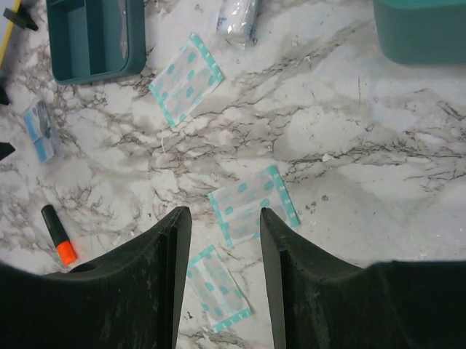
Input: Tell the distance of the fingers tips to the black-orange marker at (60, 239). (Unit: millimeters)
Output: 422
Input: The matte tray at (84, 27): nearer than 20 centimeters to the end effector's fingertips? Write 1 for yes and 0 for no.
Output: 0
